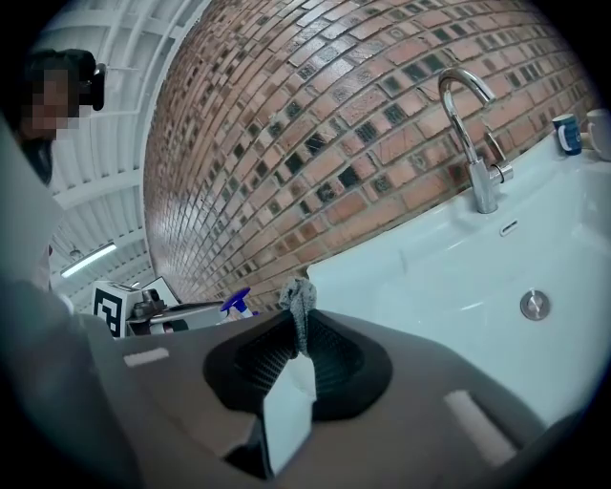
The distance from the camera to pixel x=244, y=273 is six hundred ninety millimetres.
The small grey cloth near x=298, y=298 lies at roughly one hundred three millimetres from the camera.
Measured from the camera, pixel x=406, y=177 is two hundred seventy-five millimetres away.
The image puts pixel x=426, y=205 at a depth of two hundred seventy-six millimetres.
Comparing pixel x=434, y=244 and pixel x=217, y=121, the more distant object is pixel x=217, y=121.
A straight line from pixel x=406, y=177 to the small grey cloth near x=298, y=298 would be three hundred fifty-one millimetres long.
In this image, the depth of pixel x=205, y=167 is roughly five hundred twenty-seven millimetres.
